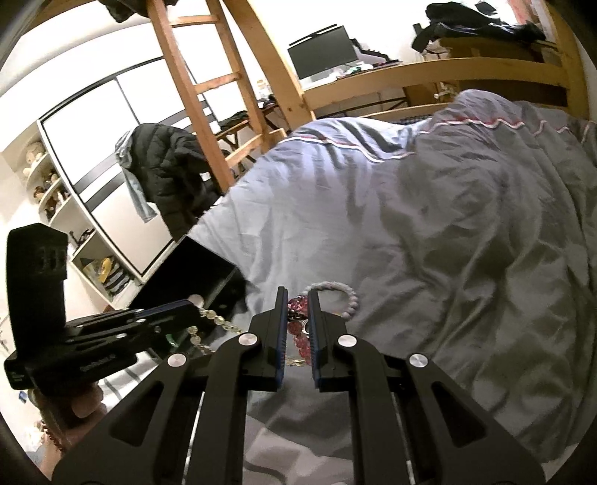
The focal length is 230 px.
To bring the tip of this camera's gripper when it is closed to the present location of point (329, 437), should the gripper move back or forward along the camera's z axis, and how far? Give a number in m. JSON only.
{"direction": "forward", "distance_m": 0.022}

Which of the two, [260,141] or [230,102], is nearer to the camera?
[260,141]

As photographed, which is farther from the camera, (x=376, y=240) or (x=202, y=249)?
(x=202, y=249)

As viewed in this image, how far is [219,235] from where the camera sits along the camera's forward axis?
1.366ft

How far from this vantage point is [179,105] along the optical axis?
76.61 inches

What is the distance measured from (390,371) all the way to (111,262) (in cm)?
229.4

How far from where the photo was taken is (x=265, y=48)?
0.585 metres

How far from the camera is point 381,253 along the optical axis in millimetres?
274

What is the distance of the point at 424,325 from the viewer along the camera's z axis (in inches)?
7.66

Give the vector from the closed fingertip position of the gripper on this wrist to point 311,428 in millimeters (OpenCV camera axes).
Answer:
(11, 137, 32)

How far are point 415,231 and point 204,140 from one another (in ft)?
2.031

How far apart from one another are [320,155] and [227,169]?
0.345m

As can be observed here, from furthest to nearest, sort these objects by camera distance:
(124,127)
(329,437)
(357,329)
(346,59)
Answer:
1. (124,127)
2. (346,59)
3. (357,329)
4. (329,437)

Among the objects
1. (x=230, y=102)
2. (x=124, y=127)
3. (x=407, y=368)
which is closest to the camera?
(x=407, y=368)

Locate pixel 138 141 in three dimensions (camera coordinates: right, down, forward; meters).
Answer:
(-0.986, -0.610, 1.070)

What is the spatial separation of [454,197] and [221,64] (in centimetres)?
311.3

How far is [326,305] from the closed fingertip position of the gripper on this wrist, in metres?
0.148

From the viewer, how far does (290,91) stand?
68.8 cm

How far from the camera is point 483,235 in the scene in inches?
7.60

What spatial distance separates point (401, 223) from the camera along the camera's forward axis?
0.934 feet

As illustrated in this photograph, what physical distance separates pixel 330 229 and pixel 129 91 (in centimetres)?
247.7

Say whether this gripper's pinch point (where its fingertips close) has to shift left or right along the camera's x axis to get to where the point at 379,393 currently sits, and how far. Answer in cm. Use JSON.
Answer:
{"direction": "right", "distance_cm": 2.2}

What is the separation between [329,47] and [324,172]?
159.0 centimetres

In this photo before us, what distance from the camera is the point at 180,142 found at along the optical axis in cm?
106.7

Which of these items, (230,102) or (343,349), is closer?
(343,349)

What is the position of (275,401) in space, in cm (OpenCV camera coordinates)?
(-2.4, 16.3, 19.1)

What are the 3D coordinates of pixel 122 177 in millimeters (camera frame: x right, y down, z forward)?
(-1568, -563, 1553)
